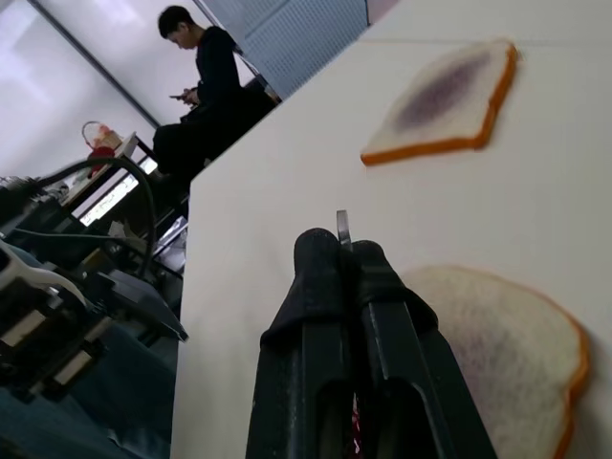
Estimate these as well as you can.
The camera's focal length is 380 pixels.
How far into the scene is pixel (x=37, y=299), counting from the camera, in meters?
about 0.202 meters

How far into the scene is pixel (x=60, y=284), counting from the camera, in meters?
about 0.212 meters

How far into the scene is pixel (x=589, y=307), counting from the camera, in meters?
about 0.150 meters

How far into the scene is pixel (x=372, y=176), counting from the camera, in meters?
about 0.319 meters

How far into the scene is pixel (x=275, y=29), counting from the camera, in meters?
about 1.365 meters

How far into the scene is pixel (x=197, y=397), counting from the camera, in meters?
about 0.269 meters

